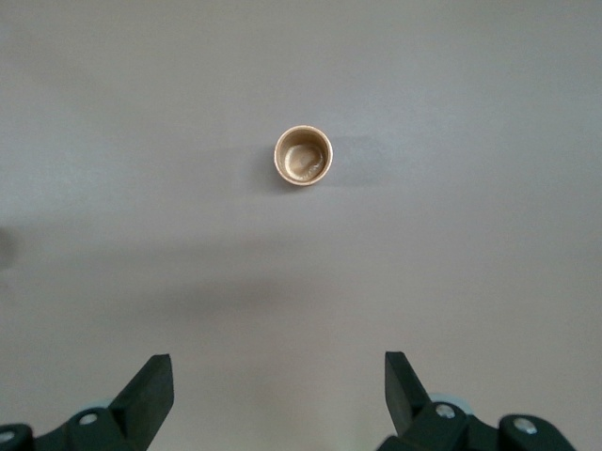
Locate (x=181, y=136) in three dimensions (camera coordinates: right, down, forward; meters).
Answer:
(-0.211, -0.156, 0.627)

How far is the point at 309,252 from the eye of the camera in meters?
0.647

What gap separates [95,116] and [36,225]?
0.228 metres

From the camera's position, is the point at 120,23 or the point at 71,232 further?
the point at 71,232

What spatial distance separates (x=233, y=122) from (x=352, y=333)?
0.429 metres

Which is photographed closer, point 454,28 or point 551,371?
point 454,28

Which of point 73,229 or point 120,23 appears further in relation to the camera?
point 73,229

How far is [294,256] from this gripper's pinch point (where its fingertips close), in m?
0.485

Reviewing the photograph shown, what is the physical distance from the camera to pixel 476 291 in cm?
65.0

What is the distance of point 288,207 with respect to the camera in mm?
638

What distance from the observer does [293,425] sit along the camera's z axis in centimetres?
69.0

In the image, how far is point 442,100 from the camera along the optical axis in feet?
2.003

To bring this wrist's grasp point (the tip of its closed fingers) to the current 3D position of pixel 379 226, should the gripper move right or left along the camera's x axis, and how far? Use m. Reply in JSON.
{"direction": "right", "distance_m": 0.144}

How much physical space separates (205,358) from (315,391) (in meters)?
0.215

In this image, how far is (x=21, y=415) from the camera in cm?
69.8

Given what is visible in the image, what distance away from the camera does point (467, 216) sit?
0.634 metres

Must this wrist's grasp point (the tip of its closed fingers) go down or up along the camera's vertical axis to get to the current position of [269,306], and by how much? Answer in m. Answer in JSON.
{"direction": "down", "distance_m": 0.085}

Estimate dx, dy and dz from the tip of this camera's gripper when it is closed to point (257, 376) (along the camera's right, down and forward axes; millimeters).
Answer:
(-75, 220, 515)

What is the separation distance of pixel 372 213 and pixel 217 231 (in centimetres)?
27.4

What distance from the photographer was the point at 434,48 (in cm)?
60.0

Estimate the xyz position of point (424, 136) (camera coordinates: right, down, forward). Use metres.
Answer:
(0.207, -0.154, 0.619)

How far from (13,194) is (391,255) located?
2.239 ft

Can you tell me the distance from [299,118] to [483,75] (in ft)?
1.034

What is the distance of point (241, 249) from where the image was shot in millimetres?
649

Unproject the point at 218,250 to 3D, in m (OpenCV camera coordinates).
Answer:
(-0.151, 0.042, 0.650)
